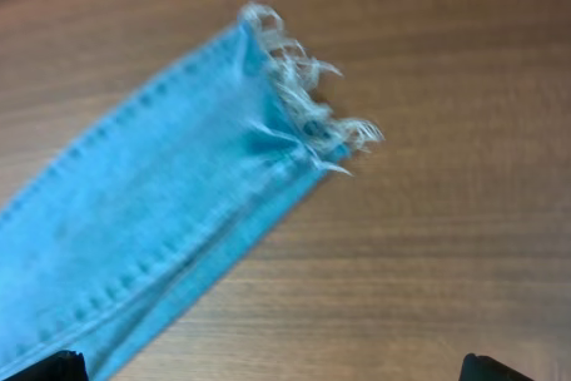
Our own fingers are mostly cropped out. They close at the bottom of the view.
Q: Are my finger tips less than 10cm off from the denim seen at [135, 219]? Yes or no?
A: no
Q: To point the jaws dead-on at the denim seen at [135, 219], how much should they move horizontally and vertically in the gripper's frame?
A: 10.3cm to the left; 5.1cm down
